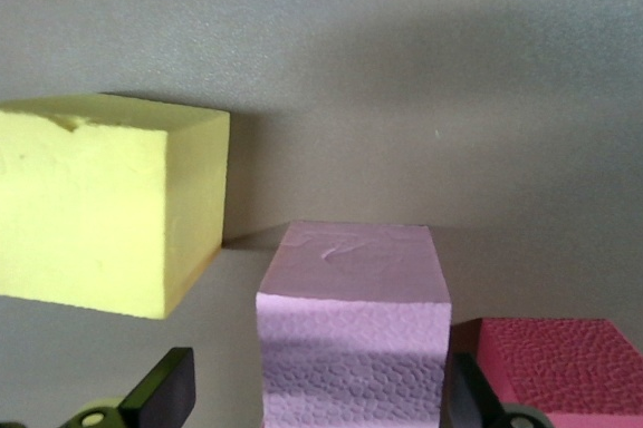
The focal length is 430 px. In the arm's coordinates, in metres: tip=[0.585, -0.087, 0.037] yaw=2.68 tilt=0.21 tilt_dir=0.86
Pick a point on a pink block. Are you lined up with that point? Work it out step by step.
Pink block: at (354, 329)
Spot straight below the gripper: (322, 374)
Offset right in the image ≈ 0.013 m
Offset up in the image ≈ 0.034 m
Image right, in the arm's axes = (cos(yaw), sin(yaw)) = (cos(2.68), sin(2.68)) = (-0.895, 0.445)
Image up, in the arm's axes = (-sin(yaw), cos(yaw)) = (-0.445, -0.895)
Move = offset right × image right + offset up × image up = 0.013 × (-0.895, 0.445) + 0.034 × (-0.445, -0.895) = (-0.027, -0.025) m
Goal = tip + move = (0.585, -0.087) + (-0.027, -0.025) = (0.558, -0.112) m
Length of the move = √((-0.027)² + (-0.025)²) = 0.037 m
Lined up (within 0.02 m)? 0.037 ≥ 0.02, so no
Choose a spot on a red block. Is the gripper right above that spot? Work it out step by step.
Red block: at (579, 373)
Spot straight below the gripper: (322, 374)
Offset right in the image ≈ 0.099 m
Offset up in the image ≈ -0.002 m
Image right, in the arm's axes = (cos(yaw), sin(yaw)) = (cos(2.68), sin(2.68)) = (-0.895, 0.445)
Image up, in the arm's axes = (-sin(yaw), cos(yaw)) = (-0.445, -0.895)
Move = offset right × image right + offset up × image up = 0.099 × (-0.895, 0.445) + (-0.002) × (-0.445, -0.895) = (-0.088, 0.046) m
Goal = tip + move = (0.585, -0.087) + (-0.088, 0.046) = (0.497, -0.041) m
Length of the move = √((-0.088)² + 0.046²) = 0.099 m
Lined up (within 0.02 m)? 0.099 ≥ 0.02, so no
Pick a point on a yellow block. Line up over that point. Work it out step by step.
Yellow block: at (102, 206)
Spot straight below the gripper: (322, 374)
Offset right in the image ≈ -0.062 m
Offset up in the image ≈ 0.072 m
Image right, in the arm's axes = (cos(yaw), sin(yaw)) = (cos(2.68), sin(2.68)) = (-0.895, 0.445)
Image up, in the arm's axes = (-sin(yaw), cos(yaw)) = (-0.445, -0.895)
Move = offset right × image right + offset up × image up = -0.062 × (-0.895, 0.445) + 0.072 × (-0.445, -0.895) = (0.023, -0.092) m
Goal = tip + move = (0.585, -0.087) + (0.023, -0.092) = (0.608, -0.179) m
Length of the move = √(0.023² + (-0.092)²) = 0.095 m
Lined up before moving (within 0.02 m)? 0.095 ≥ 0.02, so no
